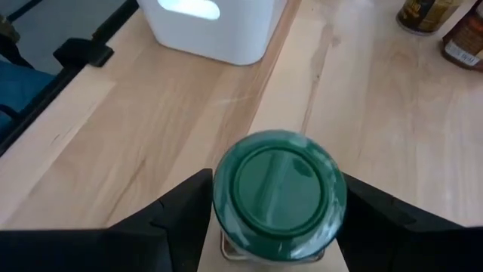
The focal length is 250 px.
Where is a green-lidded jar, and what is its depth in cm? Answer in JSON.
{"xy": [281, 189], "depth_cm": 7.7}
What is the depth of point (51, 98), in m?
0.228
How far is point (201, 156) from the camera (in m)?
0.200
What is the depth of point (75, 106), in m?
0.224
